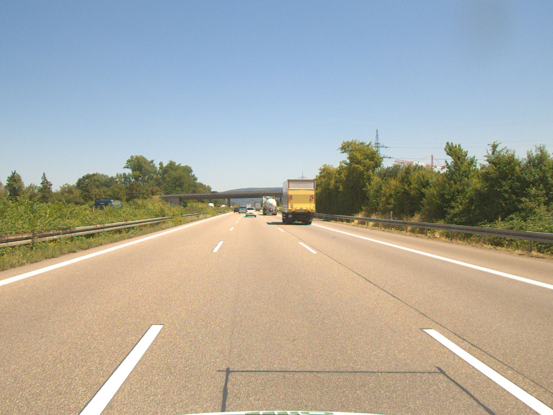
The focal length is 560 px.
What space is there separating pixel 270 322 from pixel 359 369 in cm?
225

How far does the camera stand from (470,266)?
15.1 meters

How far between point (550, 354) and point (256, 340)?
316cm

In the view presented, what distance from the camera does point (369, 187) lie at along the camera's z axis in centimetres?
6364

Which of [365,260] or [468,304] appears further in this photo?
[365,260]

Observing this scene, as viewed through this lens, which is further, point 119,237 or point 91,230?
point 119,237

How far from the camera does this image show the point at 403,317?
7980mm

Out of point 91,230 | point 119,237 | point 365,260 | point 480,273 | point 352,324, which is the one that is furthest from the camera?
point 119,237

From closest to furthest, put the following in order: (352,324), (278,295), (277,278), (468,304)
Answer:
(352,324)
(468,304)
(278,295)
(277,278)

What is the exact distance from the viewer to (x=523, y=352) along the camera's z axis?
6051mm

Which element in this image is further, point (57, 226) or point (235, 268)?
point (57, 226)

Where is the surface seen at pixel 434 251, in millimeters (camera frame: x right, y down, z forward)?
(5695, 1512, 20328)

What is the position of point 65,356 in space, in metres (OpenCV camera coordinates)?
(-2.14, 1.44, 5.60)

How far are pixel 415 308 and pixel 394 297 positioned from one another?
41.2 inches

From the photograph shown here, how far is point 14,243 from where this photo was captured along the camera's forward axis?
14526mm

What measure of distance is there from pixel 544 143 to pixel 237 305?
25973mm

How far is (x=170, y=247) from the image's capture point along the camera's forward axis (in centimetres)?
2040

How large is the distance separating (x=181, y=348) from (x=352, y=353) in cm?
182

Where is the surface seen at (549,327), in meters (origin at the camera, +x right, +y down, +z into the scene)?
(3.59, 1.50, 7.45)

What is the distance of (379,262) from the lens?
1595cm

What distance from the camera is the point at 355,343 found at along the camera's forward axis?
6436 millimetres

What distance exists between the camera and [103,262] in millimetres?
14967

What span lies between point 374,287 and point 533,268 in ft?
19.9
